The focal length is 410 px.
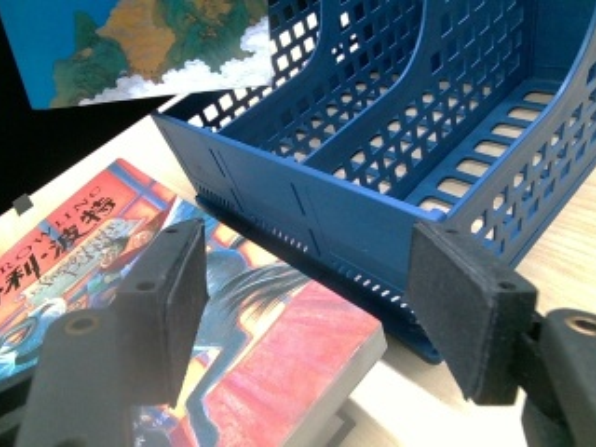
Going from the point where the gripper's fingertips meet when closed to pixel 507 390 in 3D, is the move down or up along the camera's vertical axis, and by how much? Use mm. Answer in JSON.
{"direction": "down", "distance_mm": 25}

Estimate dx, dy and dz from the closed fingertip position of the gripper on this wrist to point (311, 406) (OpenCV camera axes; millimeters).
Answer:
(3, 57, 28)

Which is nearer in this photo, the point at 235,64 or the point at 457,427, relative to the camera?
the point at 457,427

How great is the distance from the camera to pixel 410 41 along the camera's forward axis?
365 millimetres

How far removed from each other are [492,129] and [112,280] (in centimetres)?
29.2

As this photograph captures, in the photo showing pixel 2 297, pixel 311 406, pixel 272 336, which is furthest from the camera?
pixel 2 297

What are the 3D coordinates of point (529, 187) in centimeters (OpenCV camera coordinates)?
(11.8, -1.9, 21.3)

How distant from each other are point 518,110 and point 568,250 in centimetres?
14.4

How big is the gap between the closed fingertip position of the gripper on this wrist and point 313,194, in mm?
93

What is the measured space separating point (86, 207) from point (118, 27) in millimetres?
125

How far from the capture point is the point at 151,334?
70 mm

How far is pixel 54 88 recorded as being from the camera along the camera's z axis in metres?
0.271

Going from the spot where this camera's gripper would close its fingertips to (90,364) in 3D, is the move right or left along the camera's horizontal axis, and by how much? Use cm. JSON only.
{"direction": "left", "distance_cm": 3.1}

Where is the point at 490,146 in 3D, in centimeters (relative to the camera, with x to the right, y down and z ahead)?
(14.4, -5.8, 31.2)

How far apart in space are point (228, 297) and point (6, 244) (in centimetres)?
38.0

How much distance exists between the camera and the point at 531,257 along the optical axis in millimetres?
237

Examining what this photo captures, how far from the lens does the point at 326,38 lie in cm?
29.8

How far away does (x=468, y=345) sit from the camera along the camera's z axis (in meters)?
0.079

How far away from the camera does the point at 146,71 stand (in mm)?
282

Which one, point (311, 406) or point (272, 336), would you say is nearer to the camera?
point (311, 406)

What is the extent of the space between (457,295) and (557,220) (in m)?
0.208

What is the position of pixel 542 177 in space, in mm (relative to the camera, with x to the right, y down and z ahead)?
(127, -24, 218)

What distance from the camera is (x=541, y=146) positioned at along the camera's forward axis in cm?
19.5

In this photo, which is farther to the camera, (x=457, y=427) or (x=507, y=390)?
(x=457, y=427)

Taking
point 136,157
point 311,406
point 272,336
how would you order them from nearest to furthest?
point 311,406 < point 272,336 < point 136,157

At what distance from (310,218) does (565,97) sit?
0.431 ft

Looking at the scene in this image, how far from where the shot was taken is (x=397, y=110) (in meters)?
0.250
